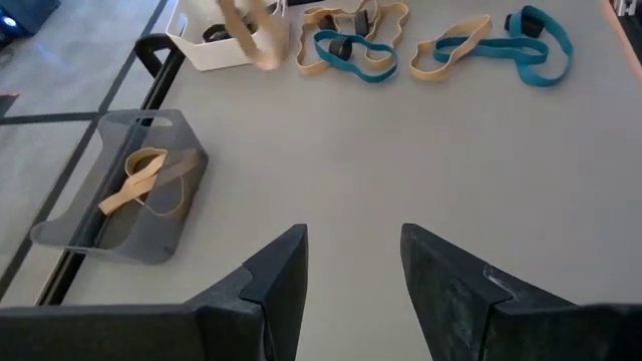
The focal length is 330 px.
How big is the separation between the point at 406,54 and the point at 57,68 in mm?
2785

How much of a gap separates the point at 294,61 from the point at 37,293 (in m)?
0.487

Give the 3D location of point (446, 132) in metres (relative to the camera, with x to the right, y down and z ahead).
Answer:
(0.160, -0.066, 0.422)

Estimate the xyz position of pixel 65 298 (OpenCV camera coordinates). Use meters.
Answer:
(-0.329, 0.146, 0.409)

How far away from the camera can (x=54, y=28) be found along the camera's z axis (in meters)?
2.596

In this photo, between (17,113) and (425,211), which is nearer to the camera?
(425,211)

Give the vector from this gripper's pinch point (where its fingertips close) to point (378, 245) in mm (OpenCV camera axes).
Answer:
(51, 50, 256)

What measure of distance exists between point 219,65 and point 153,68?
17.4cm

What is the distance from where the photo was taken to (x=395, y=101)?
0.465 metres

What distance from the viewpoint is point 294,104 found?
50.2cm

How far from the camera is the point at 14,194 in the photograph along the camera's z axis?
1.762 metres

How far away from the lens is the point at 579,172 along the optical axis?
1.184 feet

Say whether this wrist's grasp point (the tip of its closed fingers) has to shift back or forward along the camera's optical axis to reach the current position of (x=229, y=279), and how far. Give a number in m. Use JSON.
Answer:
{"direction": "back", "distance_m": 0.041}

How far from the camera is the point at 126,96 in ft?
6.514

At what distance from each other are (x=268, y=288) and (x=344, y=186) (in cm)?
35.0

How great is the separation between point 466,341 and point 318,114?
1.436ft

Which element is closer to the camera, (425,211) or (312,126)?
(425,211)

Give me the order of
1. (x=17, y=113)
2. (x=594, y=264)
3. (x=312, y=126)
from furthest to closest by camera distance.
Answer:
(x=17, y=113), (x=312, y=126), (x=594, y=264)

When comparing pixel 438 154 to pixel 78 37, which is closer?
pixel 438 154

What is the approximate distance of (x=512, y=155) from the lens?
387 mm

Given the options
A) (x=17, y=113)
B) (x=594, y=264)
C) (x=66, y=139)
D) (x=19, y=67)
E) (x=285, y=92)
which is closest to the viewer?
(x=594, y=264)

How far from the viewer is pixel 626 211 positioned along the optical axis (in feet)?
1.088

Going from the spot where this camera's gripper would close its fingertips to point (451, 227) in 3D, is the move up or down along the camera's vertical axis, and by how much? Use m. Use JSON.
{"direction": "down", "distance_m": 0.029}

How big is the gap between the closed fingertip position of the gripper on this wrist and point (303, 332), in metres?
0.265

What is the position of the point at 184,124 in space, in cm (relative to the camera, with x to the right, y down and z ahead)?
(-18.4, -7.7, 42.5)

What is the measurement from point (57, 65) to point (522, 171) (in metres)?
3.025

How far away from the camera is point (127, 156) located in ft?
1.597
